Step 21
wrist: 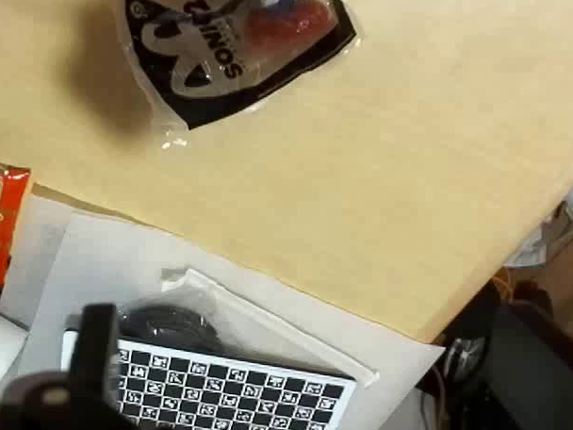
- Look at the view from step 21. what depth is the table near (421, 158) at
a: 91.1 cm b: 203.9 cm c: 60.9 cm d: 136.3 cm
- c
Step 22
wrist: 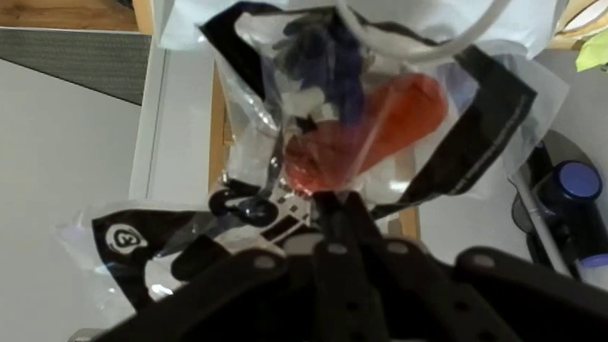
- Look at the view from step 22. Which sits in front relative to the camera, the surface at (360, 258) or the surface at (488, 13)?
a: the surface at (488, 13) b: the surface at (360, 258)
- b
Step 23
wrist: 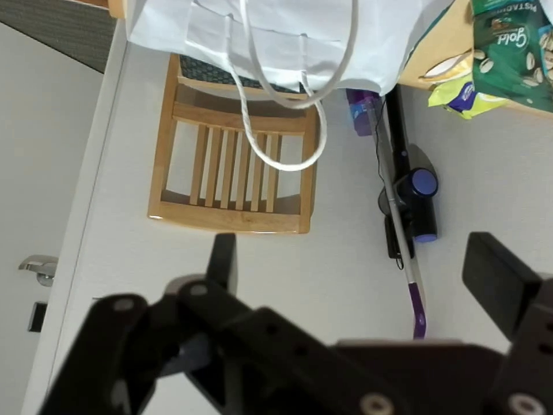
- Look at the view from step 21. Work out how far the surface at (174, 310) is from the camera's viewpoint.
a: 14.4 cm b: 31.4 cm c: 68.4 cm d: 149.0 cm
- c
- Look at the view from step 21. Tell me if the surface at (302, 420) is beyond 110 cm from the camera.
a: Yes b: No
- b
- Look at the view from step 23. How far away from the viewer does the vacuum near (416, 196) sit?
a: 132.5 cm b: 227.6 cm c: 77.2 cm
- a
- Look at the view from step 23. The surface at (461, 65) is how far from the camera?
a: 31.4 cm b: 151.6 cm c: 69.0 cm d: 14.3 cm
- c
